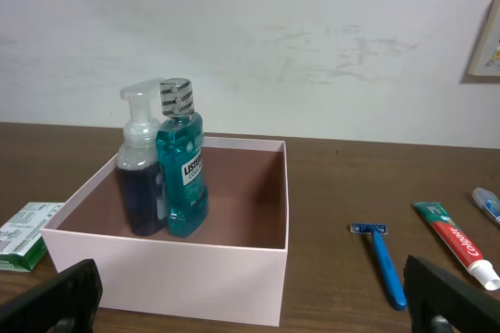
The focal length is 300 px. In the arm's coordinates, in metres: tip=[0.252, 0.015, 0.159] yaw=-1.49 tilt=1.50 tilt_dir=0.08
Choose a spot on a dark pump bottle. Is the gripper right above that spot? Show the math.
Dark pump bottle: pixel (141, 180)
Spot straight below the gripper: below the image
Gap right in the image ~ -0.109 m
Gap up in the image ~ 0.203 m
Image right, in the arm's axes = (cos(yaw), sin(yaw)) = (cos(-1.49), sin(-1.49)) = (0.081, -0.997)
Image up, in the arm's axes = (-sin(yaw), cos(yaw)) = (0.997, 0.081)
Move = gap right * image right + gap up * image up = -0.109 * (0.081, -0.997) + 0.203 * (0.997, 0.081) = (0.194, 0.125) m
Target = tip + move = (0.252, 0.015) + (0.194, 0.125) = (0.446, 0.140) m
Distance to move = sqrt(0.194**2 + 0.125**2) = 0.231 m
Lined up (within 0.02 m)? 0.231 >= 0.02, so no
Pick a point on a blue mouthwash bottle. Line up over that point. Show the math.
Blue mouthwash bottle: pixel (181, 171)
Spot straight below the gripper: below the image
Gap right in the image ~ -0.066 m
Gap up in the image ~ 0.206 m
Image right, in the arm's axes = (cos(yaw), sin(yaw)) = (cos(-1.49), sin(-1.49)) = (0.081, -0.997)
Image up, in the arm's axes = (-sin(yaw), cos(yaw)) = (0.997, 0.081)
Move = gap right * image right + gap up * image up = -0.066 * (0.081, -0.997) + 0.206 * (0.997, 0.081) = (0.200, 0.082) m
Target = tip + move = (0.252, 0.015) + (0.200, 0.082) = (0.452, 0.097) m
Distance to move = sqrt(0.200**2 + 0.082**2) = 0.216 m
Already lined up (within 0.02 m)? 0.216 >= 0.02, so no
